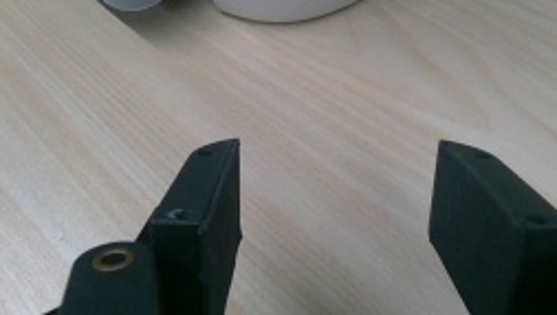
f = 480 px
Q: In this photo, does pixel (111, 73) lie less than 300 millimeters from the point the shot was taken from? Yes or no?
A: yes
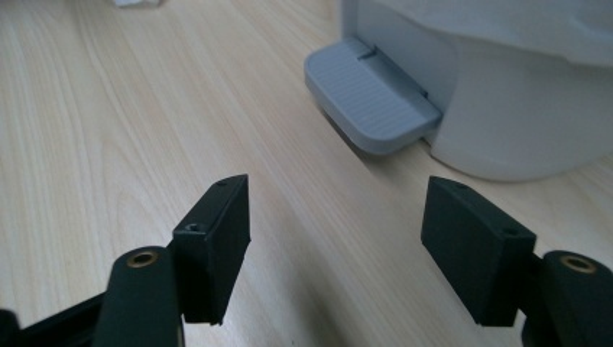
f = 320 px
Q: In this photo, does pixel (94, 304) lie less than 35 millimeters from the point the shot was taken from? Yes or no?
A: no
